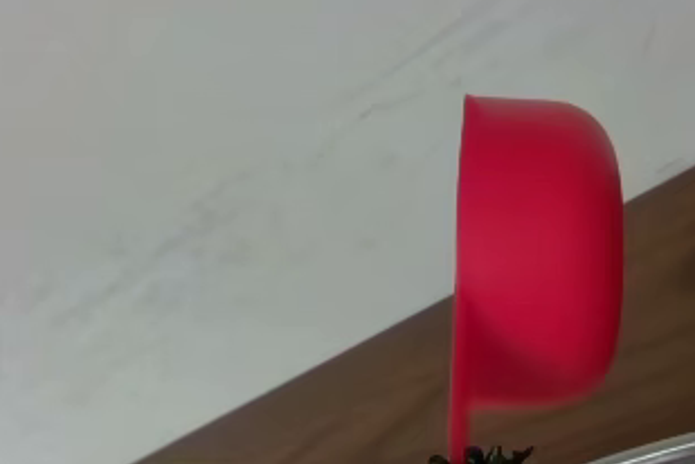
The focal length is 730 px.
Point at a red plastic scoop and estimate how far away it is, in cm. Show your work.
Pixel: (538, 188)
Endpoints: (456, 283), (618, 288)
Size in the image = √((618 - 456)² + (288 - 283)²) = 162 px
Real size ≈ 2.2 cm
Depth = focal length × real size / size in the image = 730 × 2.2 / 162 = 9.9 cm
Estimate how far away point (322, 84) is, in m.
0.408
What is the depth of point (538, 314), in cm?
9.5
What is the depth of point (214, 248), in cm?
47.6
